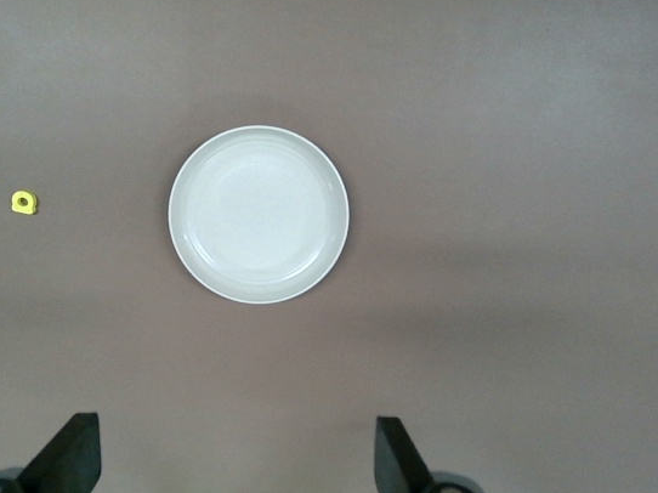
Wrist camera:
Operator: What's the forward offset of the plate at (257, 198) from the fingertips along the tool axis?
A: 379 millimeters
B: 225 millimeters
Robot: A
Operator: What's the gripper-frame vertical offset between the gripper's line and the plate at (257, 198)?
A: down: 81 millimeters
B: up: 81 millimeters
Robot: B
